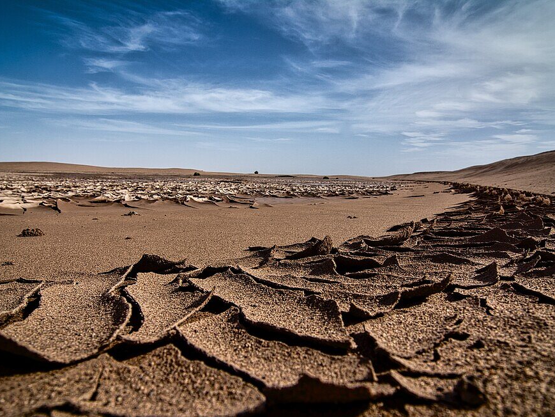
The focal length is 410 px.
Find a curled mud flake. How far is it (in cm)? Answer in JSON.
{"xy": [170, 391], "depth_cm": 28.4}
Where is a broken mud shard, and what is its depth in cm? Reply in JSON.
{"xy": [281, 362], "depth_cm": 31.2}
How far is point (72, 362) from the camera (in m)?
0.310
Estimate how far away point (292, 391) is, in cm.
26.8
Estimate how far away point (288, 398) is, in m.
0.268
